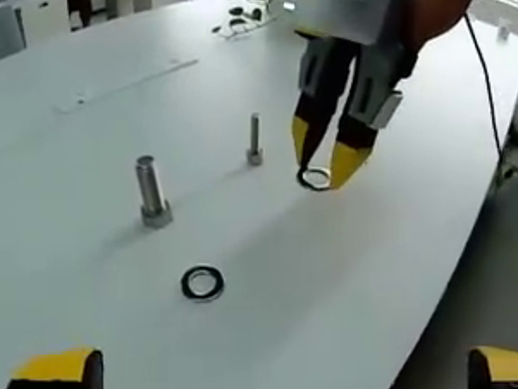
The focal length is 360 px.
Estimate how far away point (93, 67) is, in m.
0.662
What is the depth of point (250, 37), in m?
0.833
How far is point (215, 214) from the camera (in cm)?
34.1
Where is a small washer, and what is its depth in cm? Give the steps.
Pixel: (198, 271)
Edge pixels: (181, 284), (224, 284)
Apparent size = 224 - 181 = 43 px
Actual size ≈ 3.5 cm
Distance = focal length × actual size / apparent size = 360 × 3.5 / 43 = 29.3 cm
